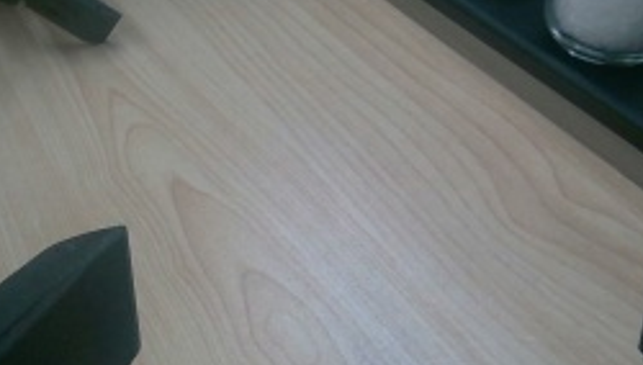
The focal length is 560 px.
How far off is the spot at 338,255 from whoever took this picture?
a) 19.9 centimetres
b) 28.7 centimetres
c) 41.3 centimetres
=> a
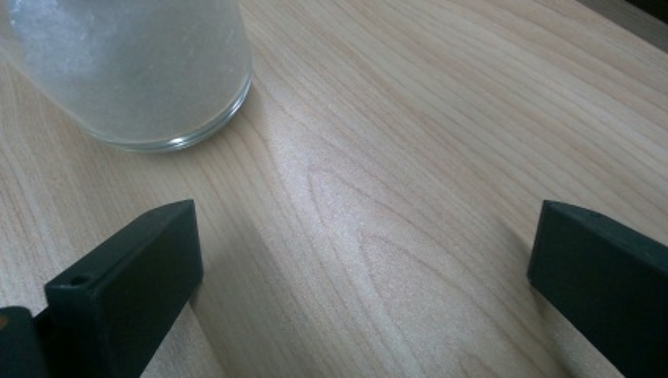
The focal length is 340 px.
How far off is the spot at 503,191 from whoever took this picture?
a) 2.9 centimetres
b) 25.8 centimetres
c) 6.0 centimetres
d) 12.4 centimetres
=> d
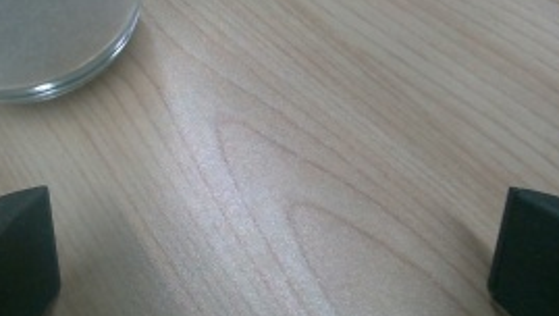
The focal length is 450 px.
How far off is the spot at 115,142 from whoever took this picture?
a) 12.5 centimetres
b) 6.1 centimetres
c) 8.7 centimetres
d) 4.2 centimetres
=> a
